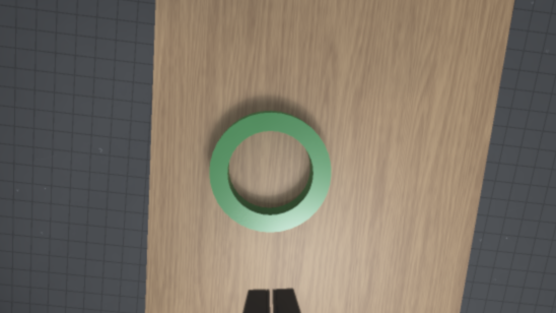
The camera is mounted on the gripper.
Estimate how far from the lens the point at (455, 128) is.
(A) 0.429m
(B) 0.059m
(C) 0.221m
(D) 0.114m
A
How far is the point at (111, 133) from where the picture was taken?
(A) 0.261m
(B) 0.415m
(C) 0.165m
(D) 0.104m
B
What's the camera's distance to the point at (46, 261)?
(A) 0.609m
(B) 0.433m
B
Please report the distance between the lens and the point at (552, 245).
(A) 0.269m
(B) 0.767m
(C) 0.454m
C
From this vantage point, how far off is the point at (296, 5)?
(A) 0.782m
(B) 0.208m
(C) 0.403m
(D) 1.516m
C
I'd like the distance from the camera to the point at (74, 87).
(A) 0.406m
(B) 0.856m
A
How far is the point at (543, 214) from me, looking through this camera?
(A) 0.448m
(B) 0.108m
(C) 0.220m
A
